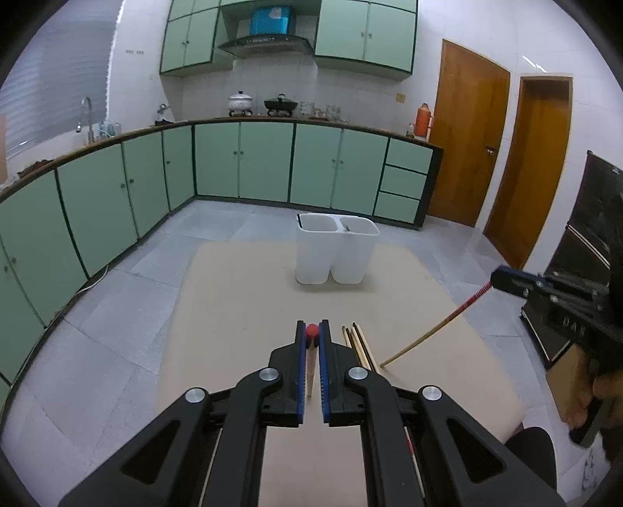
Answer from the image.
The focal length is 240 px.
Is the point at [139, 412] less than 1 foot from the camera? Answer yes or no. No
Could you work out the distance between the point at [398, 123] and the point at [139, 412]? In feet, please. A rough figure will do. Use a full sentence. The distance from the point at [398, 123] to the point at [139, 412] is 9 feet.
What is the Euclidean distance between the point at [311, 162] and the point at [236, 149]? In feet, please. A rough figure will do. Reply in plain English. Straight-line distance, the point at [311, 162] to the point at [236, 149]: 2 feet.
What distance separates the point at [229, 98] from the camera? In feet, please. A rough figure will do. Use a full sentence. The distance from the camera to the point at [229, 98] is 6 feet.
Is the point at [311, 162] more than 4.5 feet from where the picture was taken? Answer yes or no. Yes
